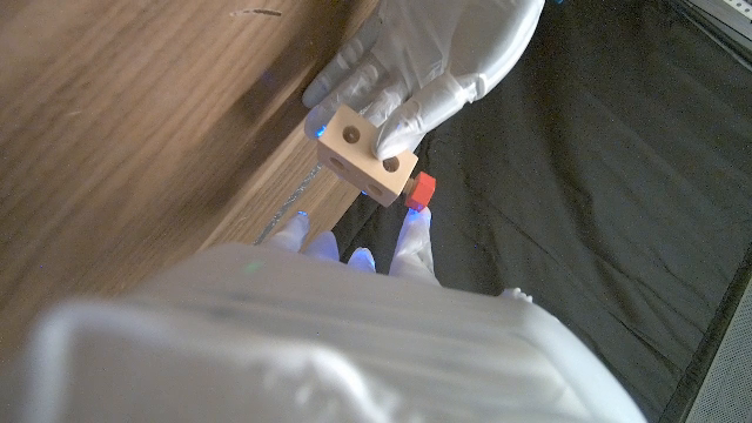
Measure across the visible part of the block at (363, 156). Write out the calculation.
Real size ≈ 6.0 cm
Edge pixels: (326, 129), (404, 186)
Size in the image = √((404 - 326)² + (186 - 129)²) = 97 px
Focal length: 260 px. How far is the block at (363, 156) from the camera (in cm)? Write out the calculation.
Distance from the camera = focal length · real size / size in the image = 260 · 6.0 / 97 = 16.1 cm
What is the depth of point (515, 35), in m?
0.15
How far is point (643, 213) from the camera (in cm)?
63.5
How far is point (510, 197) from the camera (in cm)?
63.3
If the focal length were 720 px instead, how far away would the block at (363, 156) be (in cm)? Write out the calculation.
Distance from the camera = focal length · real size / size in the image = 720 · 6.0 / 97 = 44.5 cm
